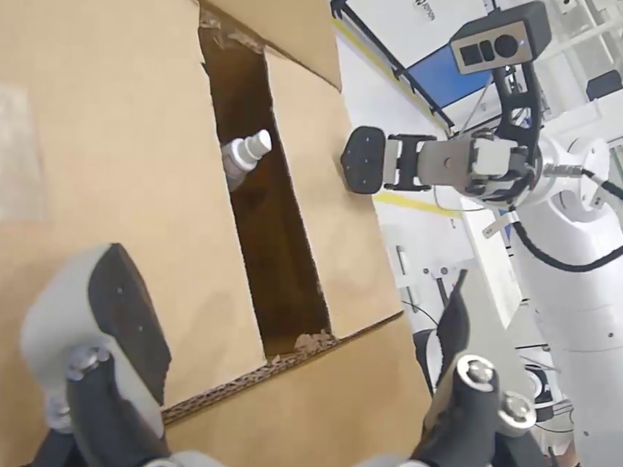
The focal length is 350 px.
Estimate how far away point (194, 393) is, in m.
0.15
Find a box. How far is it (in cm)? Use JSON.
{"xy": [236, 41], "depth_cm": 24.5}
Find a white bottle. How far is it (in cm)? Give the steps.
Position in the image: (242, 154)
Edge pixels: (228, 142), (255, 166)
Span in pixels = sqrt((255 - 228)^2 + (166 - 142)^2) = 36 px
Physical span ≈ 2.6 cm
Depth = focal length * physical span / span in pixels = 350 * 2.6 / 36 = 25.3 cm
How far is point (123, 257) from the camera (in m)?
0.10
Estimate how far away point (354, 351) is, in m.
0.25
